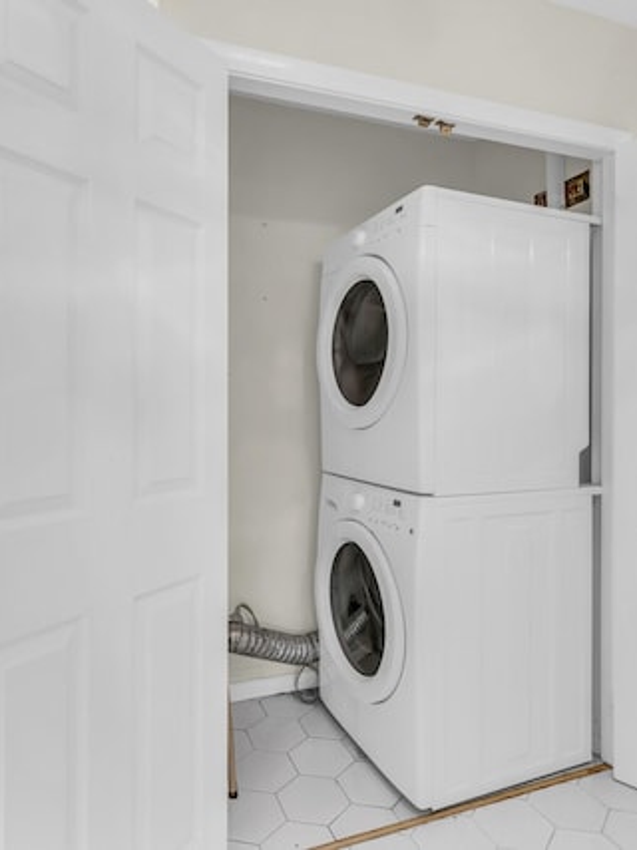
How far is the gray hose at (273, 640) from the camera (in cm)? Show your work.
Edges: (228, 637), (318, 651)
Real size ≈ 36.3 cm
Size in the image = √((318 − 228)² + (651 − 637)²) = 91 px
Focal length ≈ 570 px
Depth = focal length × real size / size in the image = 570 × 36.3 / 91 = 227.4 cm
